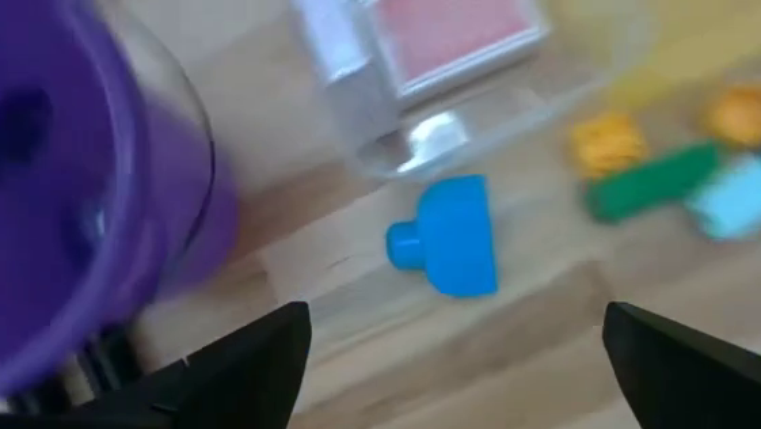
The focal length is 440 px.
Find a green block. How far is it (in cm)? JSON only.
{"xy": [653, 182], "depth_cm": 22.8}
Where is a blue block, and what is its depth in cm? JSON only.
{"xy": [448, 238], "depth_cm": 23.5}
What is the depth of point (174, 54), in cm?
28.4
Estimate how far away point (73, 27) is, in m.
0.145
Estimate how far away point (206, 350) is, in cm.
7.7
